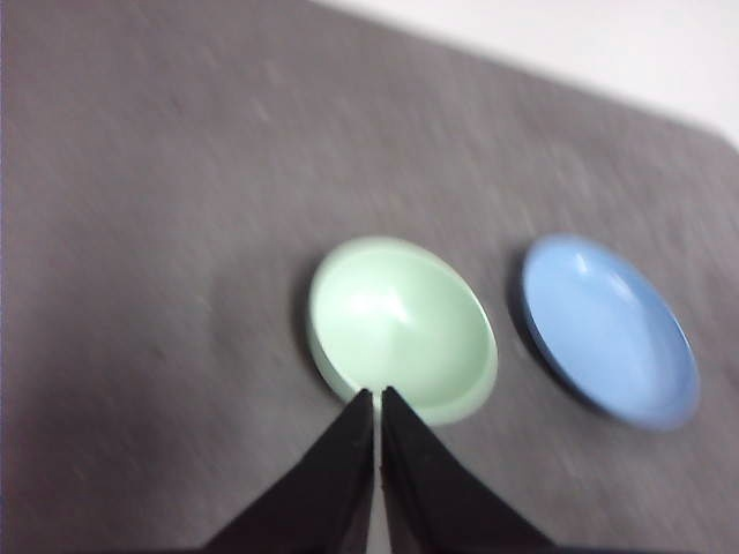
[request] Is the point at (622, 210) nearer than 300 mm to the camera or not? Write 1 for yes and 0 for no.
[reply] 0
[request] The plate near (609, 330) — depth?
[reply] ~523 mm
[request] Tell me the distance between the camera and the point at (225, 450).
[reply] ~308 mm
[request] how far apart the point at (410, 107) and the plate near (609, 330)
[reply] ~326 mm
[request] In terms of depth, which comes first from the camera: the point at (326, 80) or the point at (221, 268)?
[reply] the point at (221, 268)
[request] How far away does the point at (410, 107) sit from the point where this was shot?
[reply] ~608 mm
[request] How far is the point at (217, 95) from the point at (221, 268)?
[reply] ~190 mm
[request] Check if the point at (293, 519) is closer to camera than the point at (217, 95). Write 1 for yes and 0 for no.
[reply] 1
